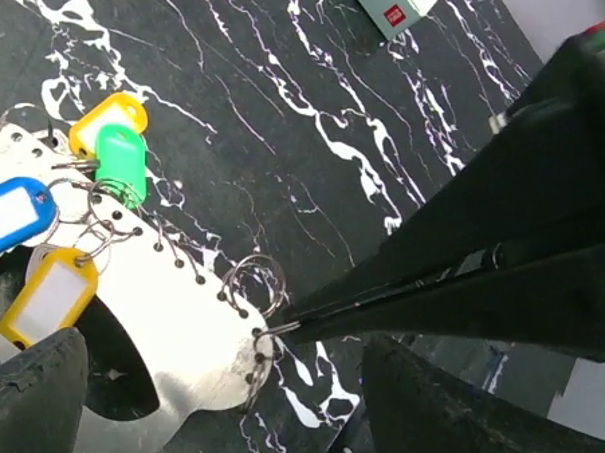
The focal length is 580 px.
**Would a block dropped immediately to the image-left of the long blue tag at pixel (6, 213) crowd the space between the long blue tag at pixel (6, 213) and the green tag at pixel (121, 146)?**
No

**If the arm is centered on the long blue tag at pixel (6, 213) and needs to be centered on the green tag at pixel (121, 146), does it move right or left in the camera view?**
Right

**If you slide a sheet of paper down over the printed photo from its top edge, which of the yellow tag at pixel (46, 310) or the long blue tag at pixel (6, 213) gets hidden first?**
The long blue tag

